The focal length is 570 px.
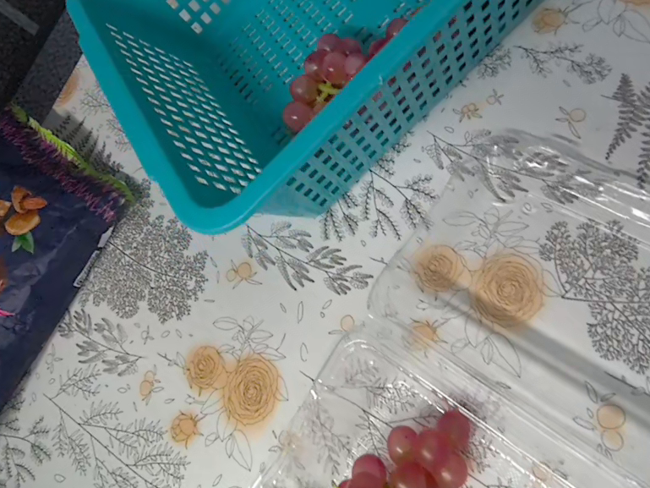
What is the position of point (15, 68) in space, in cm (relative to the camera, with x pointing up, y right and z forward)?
(16.8, -31.7, 58.0)

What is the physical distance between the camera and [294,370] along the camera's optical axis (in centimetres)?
36.4

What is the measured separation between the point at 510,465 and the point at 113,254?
0.330 m

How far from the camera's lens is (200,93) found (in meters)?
0.426

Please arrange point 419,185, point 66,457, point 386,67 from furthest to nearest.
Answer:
point 66,457 > point 419,185 > point 386,67

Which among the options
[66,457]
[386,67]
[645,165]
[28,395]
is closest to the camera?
[386,67]

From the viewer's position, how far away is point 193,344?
40.4cm

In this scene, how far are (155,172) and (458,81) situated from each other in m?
0.193

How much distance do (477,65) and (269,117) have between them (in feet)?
0.515

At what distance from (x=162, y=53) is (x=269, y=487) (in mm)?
300

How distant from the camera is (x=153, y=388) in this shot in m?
0.409

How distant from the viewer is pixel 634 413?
27.7cm

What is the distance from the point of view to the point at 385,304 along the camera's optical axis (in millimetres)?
349

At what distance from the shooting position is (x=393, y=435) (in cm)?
30.4

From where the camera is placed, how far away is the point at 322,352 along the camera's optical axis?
359 millimetres

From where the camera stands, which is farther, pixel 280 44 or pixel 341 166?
pixel 280 44

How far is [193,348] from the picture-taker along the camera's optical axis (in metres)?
0.403

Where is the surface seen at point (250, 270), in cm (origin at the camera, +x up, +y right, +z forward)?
(-1.7, -5.1, 39.9)

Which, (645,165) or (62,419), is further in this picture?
(62,419)

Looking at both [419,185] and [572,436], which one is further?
[419,185]

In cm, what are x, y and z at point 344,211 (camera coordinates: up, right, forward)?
(2.1, 1.4, 38.0)

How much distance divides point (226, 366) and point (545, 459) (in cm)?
20.5

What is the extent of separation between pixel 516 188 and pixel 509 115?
0.148ft
